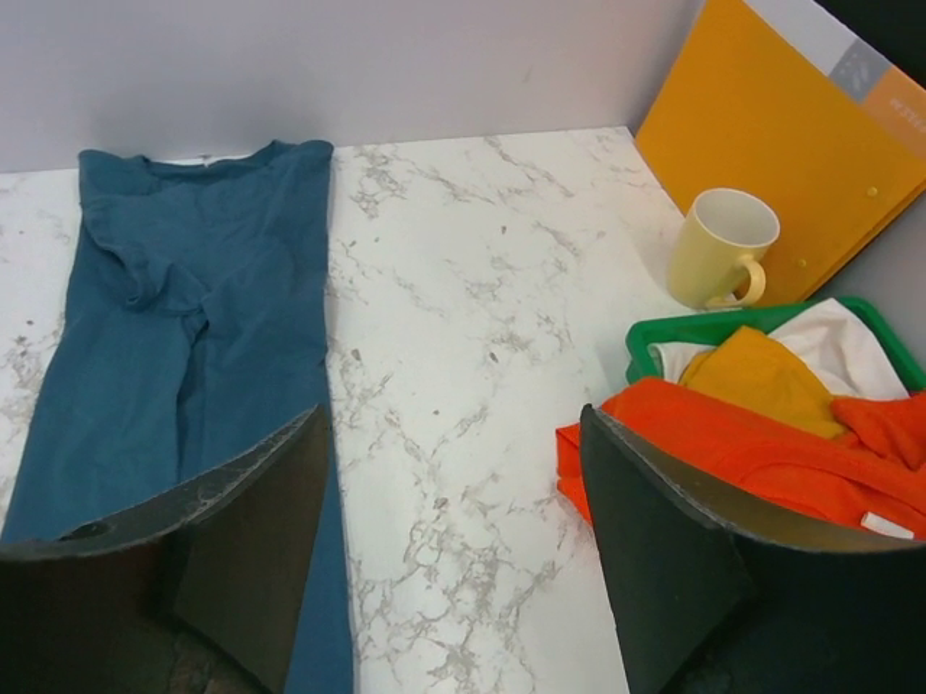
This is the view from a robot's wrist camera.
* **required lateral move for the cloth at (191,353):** left
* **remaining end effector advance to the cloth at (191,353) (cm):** 24.5
